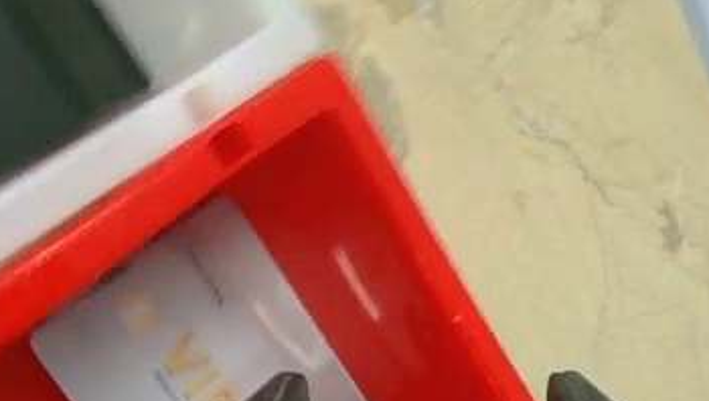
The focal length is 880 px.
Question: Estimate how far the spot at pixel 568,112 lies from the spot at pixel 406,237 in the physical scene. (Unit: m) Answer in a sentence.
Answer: The spot at pixel 568,112 lies at a distance from the spot at pixel 406,237 of about 0.172 metres.

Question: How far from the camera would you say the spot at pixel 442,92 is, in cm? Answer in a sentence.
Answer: Along the camera's viewing axis, the spot at pixel 442,92 is 32.3 centimetres out.

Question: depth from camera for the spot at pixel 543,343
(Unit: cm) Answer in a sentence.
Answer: The distance from the camera to the spot at pixel 543,343 is 33.5 centimetres.

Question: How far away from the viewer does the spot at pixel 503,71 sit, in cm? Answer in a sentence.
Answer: Measured from the camera, the spot at pixel 503,71 is 34.0 centimetres away.

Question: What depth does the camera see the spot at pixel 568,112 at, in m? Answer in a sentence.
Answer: The camera sees the spot at pixel 568,112 at a depth of 0.357 metres.

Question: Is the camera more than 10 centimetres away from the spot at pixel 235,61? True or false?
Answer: True.

